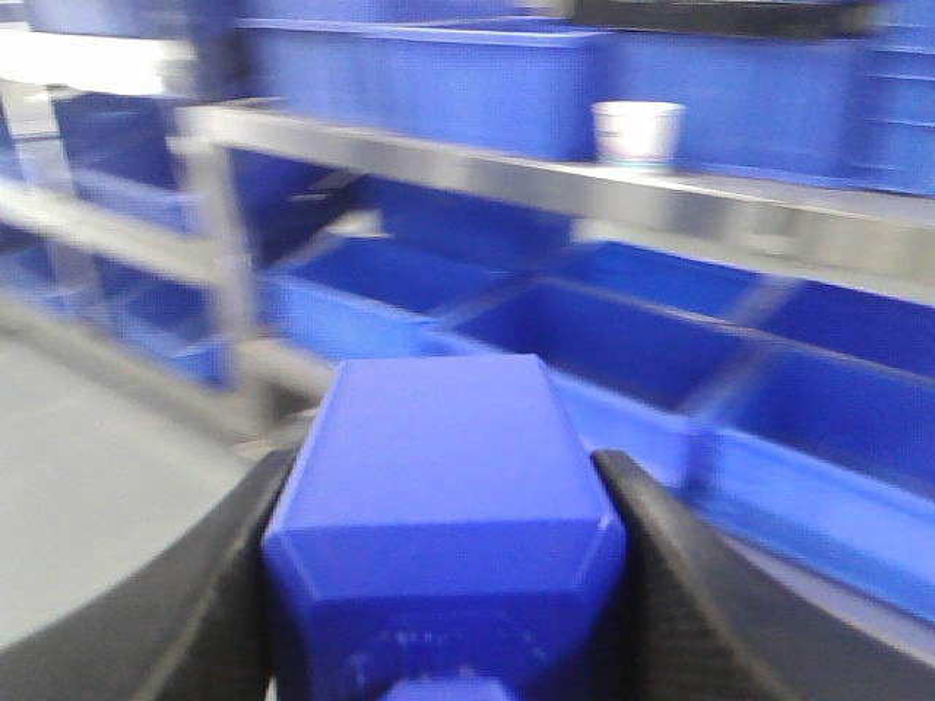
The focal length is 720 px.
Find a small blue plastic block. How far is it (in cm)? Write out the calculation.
Location: (443, 544)
Edge pixels: (269, 527), (623, 527)
Size in pixels = 623 - 269 = 354 px
Actual size ~ 4.5 cm
Depth = focal length * actual size / size in pixels = 720 * 4.5 / 354 = 9.2 cm
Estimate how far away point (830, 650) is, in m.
0.065
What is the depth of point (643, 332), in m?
1.444
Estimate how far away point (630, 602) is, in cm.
9.3
